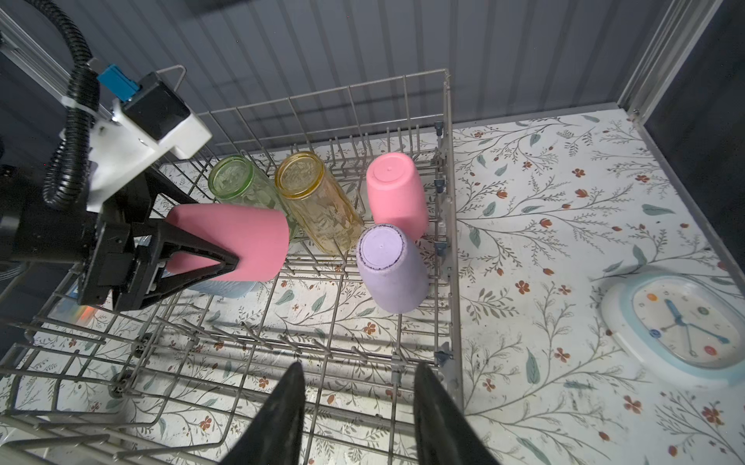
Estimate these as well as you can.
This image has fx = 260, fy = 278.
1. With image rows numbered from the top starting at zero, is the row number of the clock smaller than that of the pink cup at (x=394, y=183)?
No
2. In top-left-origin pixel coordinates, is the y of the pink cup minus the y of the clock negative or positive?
Negative
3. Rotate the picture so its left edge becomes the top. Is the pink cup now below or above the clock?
Above
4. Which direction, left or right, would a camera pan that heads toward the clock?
Right
